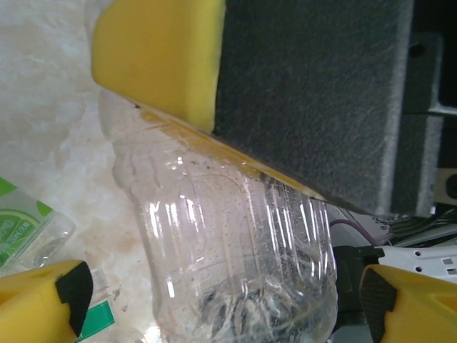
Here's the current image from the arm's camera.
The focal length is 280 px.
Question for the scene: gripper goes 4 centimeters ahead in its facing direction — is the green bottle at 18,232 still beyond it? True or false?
True.

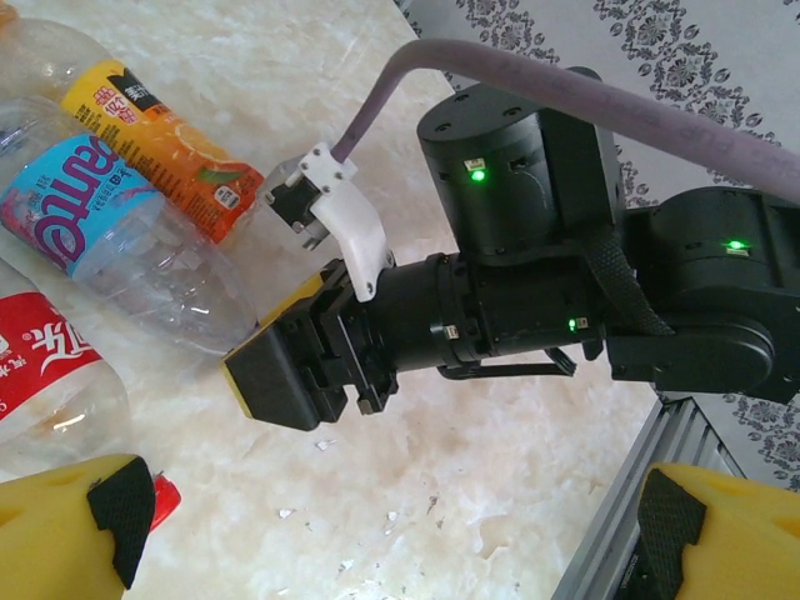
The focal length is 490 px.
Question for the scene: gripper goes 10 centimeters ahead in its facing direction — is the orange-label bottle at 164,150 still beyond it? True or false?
True.

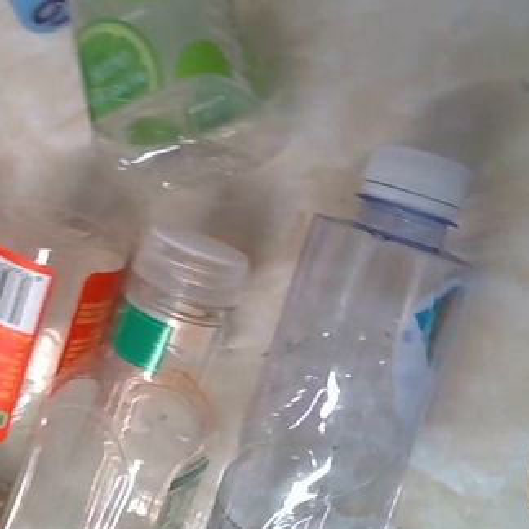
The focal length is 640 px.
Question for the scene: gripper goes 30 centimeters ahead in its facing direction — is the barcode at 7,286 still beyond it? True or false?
False.

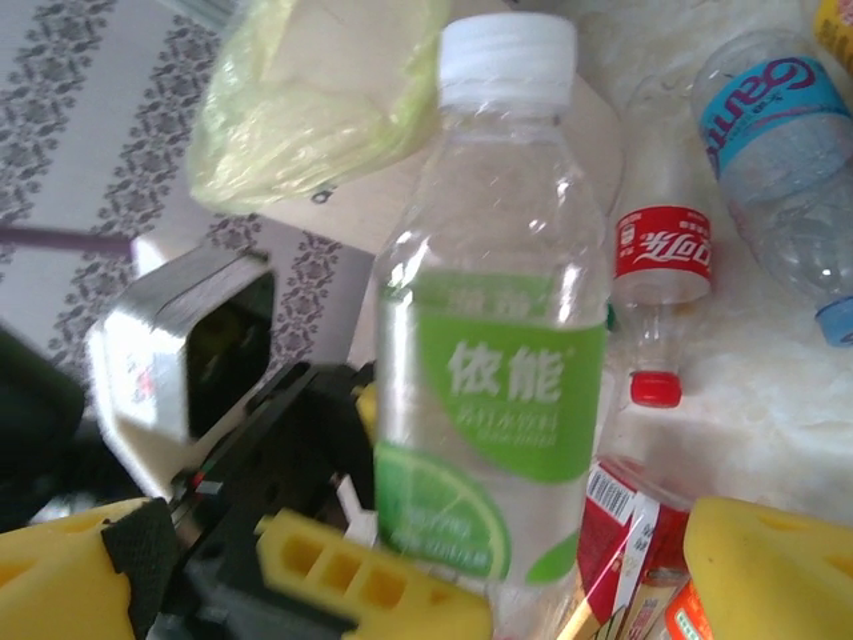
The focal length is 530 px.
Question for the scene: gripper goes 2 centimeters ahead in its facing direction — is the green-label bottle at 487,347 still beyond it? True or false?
True.

